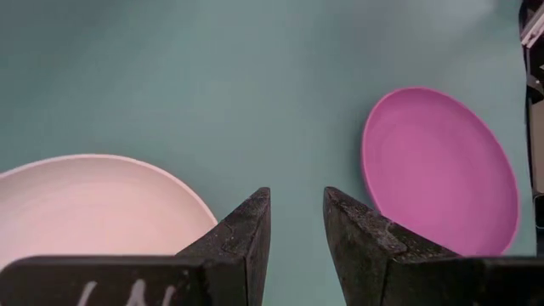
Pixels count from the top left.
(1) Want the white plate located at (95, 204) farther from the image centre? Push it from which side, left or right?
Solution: right
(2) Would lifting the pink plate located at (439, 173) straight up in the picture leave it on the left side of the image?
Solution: no
